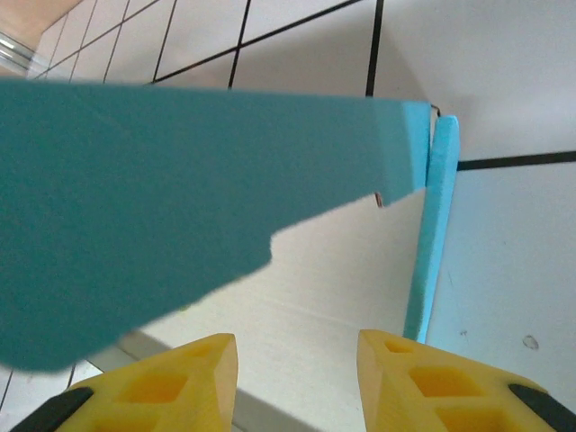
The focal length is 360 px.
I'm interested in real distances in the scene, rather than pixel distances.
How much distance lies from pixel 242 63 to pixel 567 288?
20.7 cm

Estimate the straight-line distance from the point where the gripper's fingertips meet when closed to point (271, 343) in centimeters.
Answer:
6.8

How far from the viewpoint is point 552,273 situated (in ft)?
0.35

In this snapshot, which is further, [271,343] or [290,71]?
[290,71]

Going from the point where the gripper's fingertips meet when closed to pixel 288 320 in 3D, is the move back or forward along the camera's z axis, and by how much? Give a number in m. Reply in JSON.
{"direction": "forward", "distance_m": 0.063}

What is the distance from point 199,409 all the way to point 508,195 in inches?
4.51

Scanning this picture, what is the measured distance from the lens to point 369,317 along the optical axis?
13.5cm

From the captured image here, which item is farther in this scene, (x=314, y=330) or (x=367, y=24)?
(x=367, y=24)

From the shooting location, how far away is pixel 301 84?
193mm

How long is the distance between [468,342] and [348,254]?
54 mm

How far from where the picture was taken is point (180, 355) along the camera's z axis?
7.7cm

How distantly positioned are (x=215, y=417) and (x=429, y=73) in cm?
14.8

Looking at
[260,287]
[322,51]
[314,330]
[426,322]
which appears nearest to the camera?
[426,322]

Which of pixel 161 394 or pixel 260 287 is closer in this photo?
pixel 161 394

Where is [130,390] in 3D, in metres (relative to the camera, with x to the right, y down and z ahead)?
(-0.030, 0.032, 0.067)

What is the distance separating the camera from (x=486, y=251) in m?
0.12

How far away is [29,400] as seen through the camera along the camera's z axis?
270 mm

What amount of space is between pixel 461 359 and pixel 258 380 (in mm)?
106

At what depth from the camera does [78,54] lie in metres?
0.44

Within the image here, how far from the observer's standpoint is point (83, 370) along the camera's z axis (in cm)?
23.8

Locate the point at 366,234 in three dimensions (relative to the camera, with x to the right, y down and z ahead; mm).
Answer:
(32, 6, 146)

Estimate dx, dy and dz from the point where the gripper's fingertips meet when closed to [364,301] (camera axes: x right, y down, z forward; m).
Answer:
(0.028, -0.003, 0.045)

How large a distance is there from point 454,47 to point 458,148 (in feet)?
0.16

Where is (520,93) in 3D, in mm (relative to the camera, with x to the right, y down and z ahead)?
(83, -45, 126)

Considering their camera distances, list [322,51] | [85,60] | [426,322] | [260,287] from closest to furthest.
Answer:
[426,322]
[260,287]
[322,51]
[85,60]

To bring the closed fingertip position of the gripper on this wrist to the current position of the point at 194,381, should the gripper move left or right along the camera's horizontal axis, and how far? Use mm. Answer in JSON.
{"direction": "left", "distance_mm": 19}

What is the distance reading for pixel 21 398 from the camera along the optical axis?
0.28m
